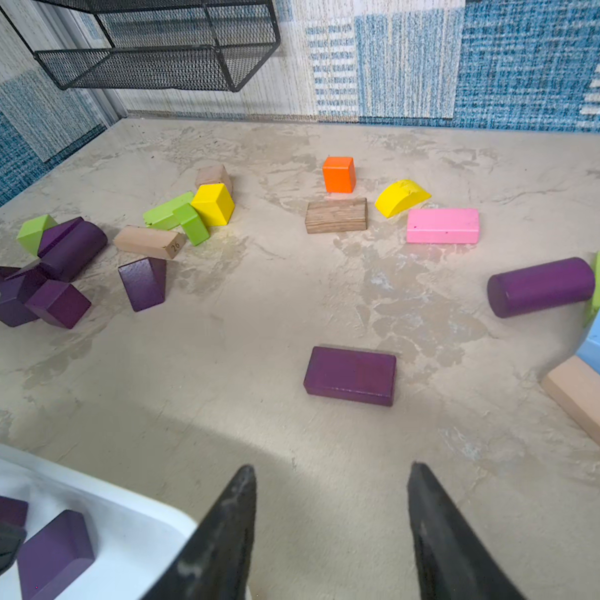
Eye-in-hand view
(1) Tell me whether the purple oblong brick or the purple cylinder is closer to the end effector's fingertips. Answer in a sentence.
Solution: Closer one's the purple oblong brick.
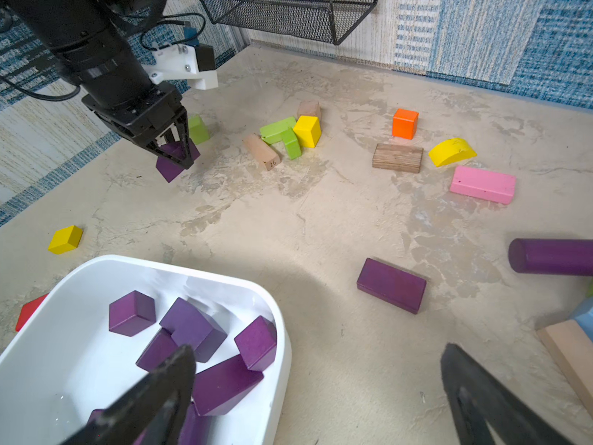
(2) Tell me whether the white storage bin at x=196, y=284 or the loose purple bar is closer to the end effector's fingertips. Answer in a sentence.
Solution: Closer one's the loose purple bar.
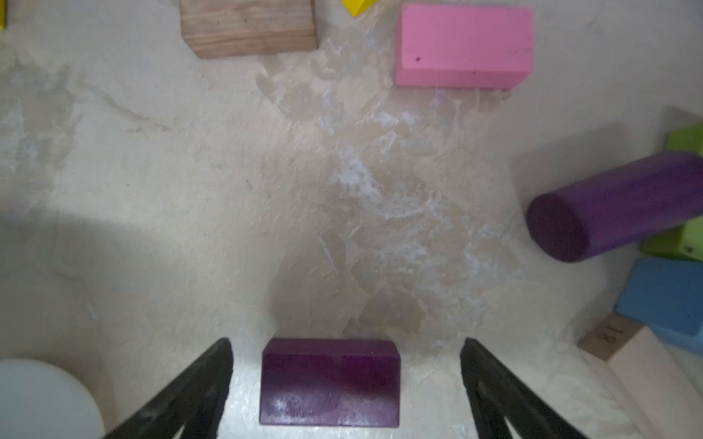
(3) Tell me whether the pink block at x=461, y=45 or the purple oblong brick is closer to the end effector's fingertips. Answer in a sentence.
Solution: Closer one's the purple oblong brick.
